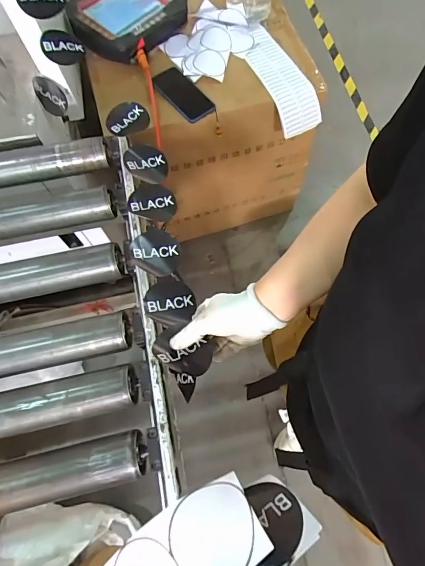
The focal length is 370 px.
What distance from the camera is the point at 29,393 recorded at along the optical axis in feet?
1.721

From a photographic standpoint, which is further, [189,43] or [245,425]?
[245,425]

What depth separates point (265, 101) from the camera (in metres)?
0.870

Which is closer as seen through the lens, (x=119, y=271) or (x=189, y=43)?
(x=119, y=271)

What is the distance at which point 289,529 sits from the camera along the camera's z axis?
0.362m

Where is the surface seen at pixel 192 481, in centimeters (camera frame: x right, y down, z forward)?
(-5.2, 55.7, 109.3)

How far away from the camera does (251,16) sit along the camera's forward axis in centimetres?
94.3

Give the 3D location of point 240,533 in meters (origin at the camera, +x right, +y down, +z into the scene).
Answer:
(0.026, 0.218, 0.338)

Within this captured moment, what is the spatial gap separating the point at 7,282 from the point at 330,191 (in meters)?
1.211

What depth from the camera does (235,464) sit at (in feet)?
3.669

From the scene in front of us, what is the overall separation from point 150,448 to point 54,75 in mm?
721

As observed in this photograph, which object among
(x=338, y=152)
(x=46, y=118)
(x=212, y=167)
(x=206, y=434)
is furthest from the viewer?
(x=338, y=152)

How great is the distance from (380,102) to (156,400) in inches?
70.73

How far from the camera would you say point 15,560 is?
1013mm

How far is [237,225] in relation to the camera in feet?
4.502

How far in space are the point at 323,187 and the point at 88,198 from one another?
40.80 inches

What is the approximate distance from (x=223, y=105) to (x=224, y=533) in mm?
808

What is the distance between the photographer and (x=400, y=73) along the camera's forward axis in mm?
1649

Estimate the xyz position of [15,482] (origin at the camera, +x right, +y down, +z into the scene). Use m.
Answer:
(-0.237, 0.241, 0.490)

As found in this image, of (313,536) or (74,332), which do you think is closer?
(313,536)

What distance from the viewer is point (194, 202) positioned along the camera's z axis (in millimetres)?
1162

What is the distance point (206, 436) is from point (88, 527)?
14.26 inches

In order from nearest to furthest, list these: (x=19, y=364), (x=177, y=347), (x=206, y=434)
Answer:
(x=177, y=347) → (x=19, y=364) → (x=206, y=434)
